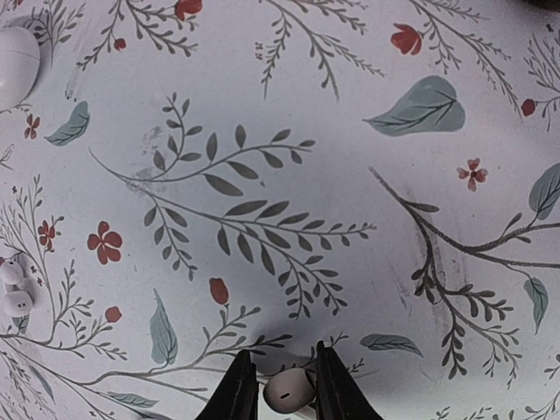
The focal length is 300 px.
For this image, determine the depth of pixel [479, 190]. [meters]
0.084 m
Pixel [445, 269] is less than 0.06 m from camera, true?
No
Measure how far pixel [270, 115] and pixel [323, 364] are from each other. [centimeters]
7.7 cm
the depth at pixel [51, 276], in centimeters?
10.4 cm
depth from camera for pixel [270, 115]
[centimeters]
8.9 cm
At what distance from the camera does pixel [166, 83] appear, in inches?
3.6 in
